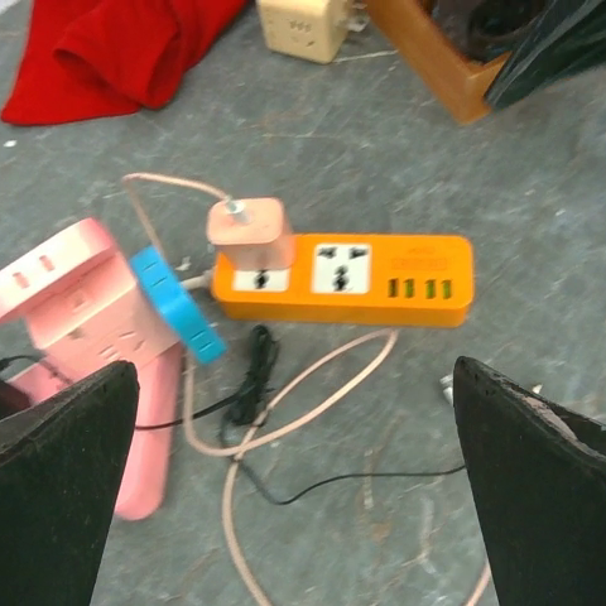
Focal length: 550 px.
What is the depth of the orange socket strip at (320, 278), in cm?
33.5
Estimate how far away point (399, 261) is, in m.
0.333
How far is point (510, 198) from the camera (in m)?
0.375
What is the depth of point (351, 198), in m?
0.391
